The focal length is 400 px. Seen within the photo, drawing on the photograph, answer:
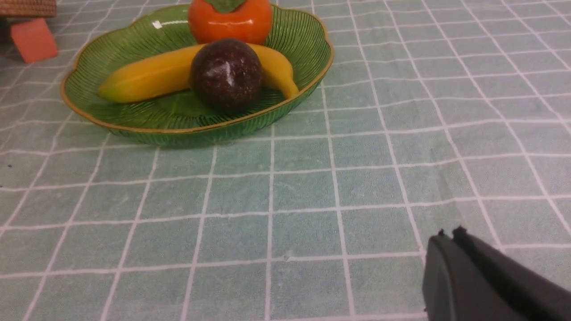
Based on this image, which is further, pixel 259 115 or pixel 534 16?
pixel 534 16

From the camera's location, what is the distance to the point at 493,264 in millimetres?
93

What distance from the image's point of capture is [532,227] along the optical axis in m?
0.261

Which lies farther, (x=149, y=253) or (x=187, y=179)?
(x=187, y=179)

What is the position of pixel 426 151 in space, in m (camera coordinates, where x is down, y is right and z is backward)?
(-0.013, 0.104, -0.321)

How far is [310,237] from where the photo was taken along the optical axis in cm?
26.7

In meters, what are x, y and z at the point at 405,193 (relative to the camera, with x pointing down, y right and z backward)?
(0.019, 0.080, -0.290)

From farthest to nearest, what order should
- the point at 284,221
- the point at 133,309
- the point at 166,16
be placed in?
the point at 166,16 > the point at 284,221 > the point at 133,309

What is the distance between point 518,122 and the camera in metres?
0.338

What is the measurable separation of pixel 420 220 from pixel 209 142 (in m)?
0.183

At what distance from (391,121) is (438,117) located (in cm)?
4.0

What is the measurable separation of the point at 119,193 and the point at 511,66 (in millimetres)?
380

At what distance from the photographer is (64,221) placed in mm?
293

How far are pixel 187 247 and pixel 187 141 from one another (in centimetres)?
9.2

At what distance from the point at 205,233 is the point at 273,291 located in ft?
0.217

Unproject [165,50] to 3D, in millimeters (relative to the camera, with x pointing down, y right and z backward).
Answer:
(-132, -144, -456)

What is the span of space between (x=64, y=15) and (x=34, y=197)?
385mm

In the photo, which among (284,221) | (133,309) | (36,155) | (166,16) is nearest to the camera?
(133,309)

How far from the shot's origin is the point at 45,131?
1.225 ft

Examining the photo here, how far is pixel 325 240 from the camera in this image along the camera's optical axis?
0.265 meters

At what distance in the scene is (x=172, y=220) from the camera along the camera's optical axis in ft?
0.943

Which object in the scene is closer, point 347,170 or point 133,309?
point 133,309

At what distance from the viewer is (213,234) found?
27.5 centimetres
